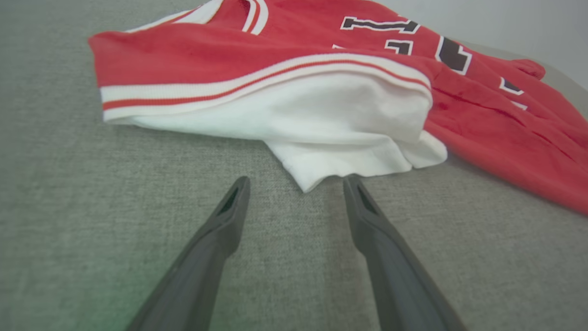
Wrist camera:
how far away is the point at (49, 8) from the camera in this shot
In mm, please.
Answer: 166
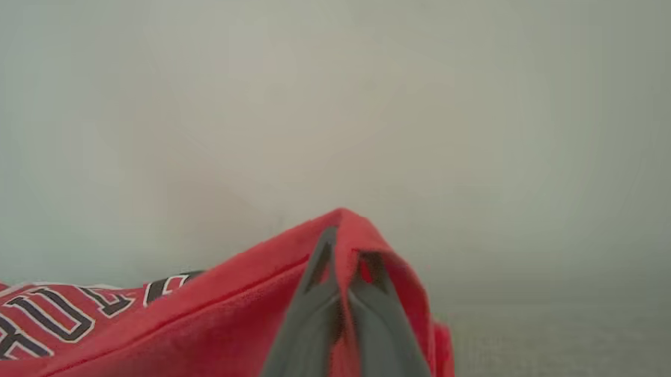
how far away is the point at (383, 29) from the camera in this shot
In mm, please.
Answer: 271
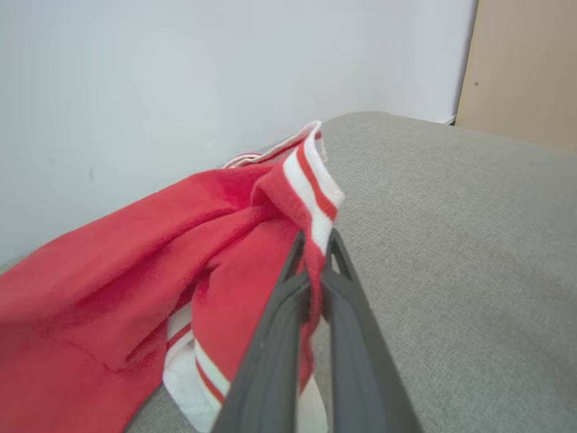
how far away is the point at (559, 412) from the camera in this shot
In mm, please.
Answer: 130
